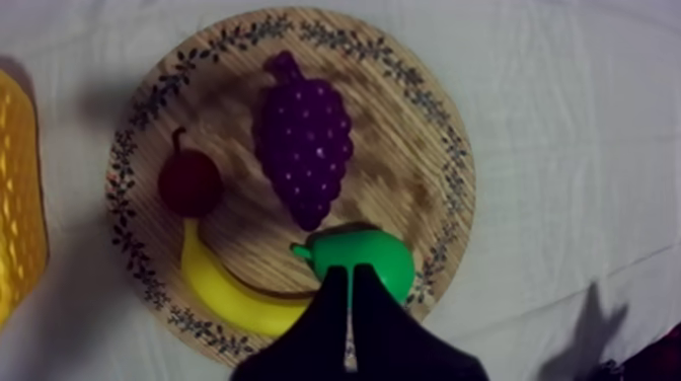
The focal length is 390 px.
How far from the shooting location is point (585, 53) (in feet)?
1.258

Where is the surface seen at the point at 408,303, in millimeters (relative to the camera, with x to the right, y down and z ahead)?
(64, 102, 350)

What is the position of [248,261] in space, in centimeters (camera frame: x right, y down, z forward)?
(-7.8, 5.9, 32.7)

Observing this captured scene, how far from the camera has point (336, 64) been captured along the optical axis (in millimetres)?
320

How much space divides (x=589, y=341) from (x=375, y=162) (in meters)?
0.393

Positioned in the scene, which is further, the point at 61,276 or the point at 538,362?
the point at 538,362

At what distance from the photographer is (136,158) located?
0.293 m

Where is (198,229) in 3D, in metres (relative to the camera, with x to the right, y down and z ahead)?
(-0.117, 0.030, 0.308)

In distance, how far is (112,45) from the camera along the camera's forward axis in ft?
0.935

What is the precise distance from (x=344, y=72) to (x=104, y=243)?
0.259 metres

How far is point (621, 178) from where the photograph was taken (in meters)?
0.412

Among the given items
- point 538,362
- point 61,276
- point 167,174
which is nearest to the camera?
point 167,174

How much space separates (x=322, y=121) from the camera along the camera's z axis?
27.8 centimetres

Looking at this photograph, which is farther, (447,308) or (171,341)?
(447,308)

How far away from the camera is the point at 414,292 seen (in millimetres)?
350

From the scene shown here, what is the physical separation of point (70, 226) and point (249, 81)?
20.9 centimetres

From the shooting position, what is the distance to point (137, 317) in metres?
0.312

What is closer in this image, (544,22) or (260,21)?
(260,21)

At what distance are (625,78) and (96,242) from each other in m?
0.637

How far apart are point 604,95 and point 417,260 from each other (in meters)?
0.319

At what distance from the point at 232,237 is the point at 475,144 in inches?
9.44

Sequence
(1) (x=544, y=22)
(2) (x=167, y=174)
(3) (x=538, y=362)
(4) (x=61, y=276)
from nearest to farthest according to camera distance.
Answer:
(2) (x=167, y=174), (4) (x=61, y=276), (1) (x=544, y=22), (3) (x=538, y=362)

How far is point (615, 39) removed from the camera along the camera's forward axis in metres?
0.394
